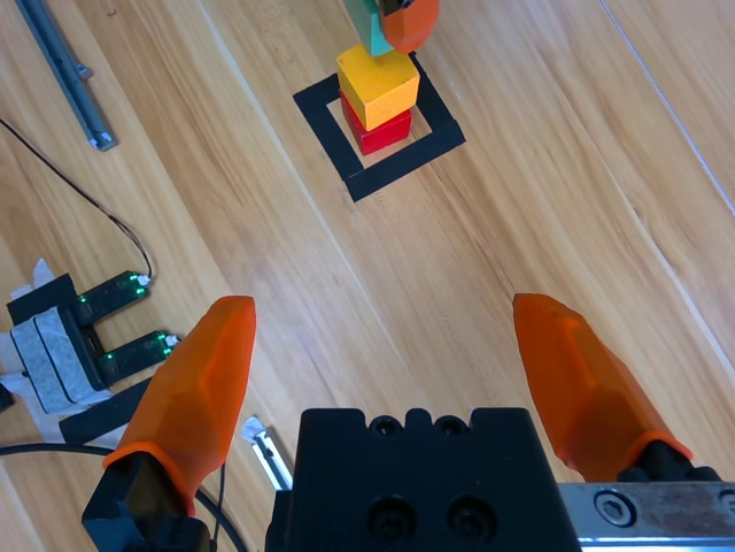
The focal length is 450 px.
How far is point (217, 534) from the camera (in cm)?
34.2
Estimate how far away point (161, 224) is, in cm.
35.9
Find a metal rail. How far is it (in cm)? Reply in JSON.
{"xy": [64, 71], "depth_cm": 35.2}
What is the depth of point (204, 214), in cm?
35.9
